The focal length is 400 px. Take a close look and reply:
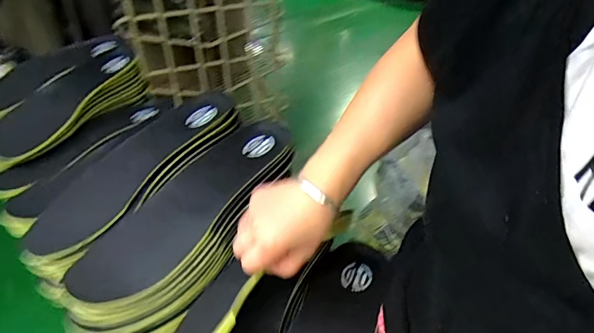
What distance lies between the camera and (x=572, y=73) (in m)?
0.164

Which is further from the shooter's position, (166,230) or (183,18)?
(183,18)

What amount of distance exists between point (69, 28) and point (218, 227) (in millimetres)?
1921

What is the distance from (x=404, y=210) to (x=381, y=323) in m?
1.081

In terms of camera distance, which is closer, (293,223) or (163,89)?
(293,223)

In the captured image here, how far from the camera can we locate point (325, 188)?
0.362 metres

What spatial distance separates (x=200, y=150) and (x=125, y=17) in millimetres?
1248

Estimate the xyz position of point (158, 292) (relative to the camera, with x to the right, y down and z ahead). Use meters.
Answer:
(-0.149, 0.136, 0.434)

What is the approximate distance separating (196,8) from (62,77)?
3.037 feet

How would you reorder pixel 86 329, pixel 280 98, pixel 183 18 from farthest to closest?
pixel 280 98 → pixel 183 18 → pixel 86 329

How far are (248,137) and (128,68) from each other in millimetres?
330

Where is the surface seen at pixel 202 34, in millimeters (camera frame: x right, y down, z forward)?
(-391, -548, 1675)

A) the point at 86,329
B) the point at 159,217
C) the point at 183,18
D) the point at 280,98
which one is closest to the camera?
the point at 86,329

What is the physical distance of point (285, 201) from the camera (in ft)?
1.212

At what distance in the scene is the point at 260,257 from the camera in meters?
0.350

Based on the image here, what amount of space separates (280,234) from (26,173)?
0.524 metres

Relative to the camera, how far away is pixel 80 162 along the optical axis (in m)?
0.602

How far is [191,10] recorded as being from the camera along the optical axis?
1.545m

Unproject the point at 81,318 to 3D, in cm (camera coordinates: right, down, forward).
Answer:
(-22.0, 15.5, 41.1)

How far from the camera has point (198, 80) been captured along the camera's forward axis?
1768mm

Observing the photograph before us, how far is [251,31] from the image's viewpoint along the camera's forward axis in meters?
1.920

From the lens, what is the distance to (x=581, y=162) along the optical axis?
0.515ft
